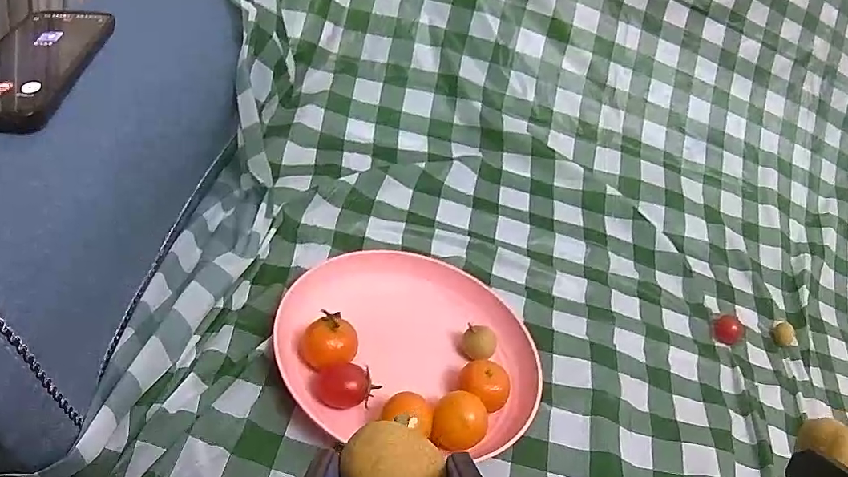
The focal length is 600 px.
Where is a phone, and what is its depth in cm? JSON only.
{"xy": [22, 79], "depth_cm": 29.4}
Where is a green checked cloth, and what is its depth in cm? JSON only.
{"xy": [534, 54], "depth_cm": 65.6}
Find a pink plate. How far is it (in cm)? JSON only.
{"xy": [409, 304], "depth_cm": 47.7}
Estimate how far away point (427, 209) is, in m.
0.580
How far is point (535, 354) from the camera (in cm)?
44.6
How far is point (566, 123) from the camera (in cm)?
66.9
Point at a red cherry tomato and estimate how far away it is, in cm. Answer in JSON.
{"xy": [342, 387], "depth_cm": 39.0}
